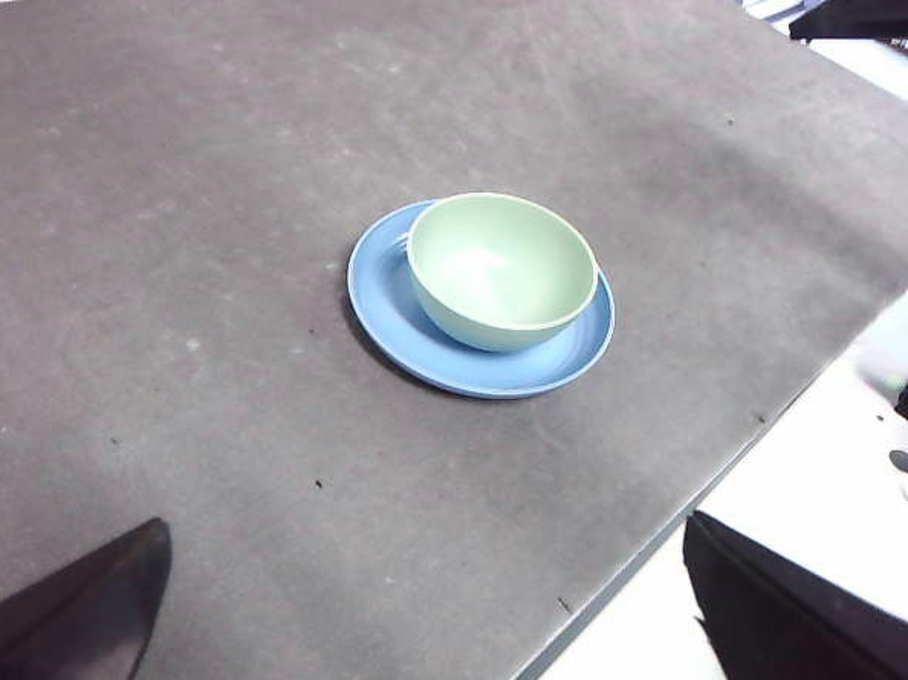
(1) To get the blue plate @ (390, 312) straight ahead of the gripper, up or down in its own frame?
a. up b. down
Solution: b
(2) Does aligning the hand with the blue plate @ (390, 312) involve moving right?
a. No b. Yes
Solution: a
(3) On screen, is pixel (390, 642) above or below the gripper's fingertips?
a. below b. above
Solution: a
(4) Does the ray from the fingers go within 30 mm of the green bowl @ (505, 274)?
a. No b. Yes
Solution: a
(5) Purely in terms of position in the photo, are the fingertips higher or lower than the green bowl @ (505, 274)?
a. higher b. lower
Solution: b
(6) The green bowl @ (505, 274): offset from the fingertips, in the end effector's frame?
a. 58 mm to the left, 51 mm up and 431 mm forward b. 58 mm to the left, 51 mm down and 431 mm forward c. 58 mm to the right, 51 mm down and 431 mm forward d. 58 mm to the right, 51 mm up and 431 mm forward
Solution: c
